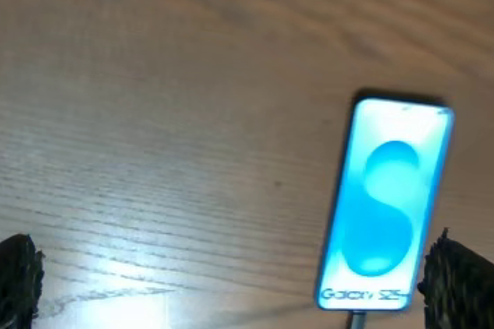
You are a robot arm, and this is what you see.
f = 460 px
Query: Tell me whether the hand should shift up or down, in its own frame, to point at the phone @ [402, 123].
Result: Down.
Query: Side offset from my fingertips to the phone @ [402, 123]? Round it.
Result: Right 11 centimeters.
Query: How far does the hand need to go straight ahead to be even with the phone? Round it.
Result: 20 centimeters.
